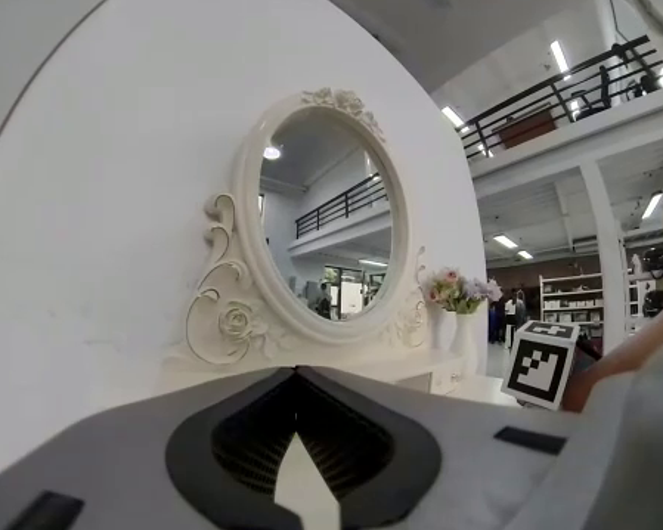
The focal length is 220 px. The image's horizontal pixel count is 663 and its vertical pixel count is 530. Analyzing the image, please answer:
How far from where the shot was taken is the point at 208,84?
0.389 metres

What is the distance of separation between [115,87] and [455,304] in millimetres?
1096

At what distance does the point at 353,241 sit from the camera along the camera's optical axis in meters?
0.615

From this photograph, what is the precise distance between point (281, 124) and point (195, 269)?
385 millimetres

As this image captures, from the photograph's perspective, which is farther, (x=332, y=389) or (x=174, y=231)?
(x=174, y=231)

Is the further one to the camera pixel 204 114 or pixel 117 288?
pixel 204 114

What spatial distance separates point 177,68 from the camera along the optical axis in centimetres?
34.3

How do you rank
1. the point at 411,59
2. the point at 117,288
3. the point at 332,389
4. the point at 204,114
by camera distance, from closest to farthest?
1. the point at 332,389
2. the point at 117,288
3. the point at 204,114
4. the point at 411,59

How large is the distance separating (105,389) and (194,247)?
0.315m

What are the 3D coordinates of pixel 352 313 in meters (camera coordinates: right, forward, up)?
(0.053, 0.563, -0.123)

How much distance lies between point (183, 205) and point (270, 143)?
23.9cm

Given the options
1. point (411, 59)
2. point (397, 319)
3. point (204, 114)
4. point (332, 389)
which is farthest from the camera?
point (411, 59)

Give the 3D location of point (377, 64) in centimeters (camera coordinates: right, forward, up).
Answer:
(25.9, 84.7, 95.2)

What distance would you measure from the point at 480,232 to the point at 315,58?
1.200 metres

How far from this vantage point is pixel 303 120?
0.536 metres

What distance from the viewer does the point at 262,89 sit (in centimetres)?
47.0

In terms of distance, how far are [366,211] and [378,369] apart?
1.418ft

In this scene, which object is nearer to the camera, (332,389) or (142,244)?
(332,389)

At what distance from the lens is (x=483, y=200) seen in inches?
121.92

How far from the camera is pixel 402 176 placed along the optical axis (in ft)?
2.299

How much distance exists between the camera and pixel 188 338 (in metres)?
0.311

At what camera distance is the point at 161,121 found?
1.080 feet

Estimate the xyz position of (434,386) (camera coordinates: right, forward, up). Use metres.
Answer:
(0.263, 0.510, -0.299)
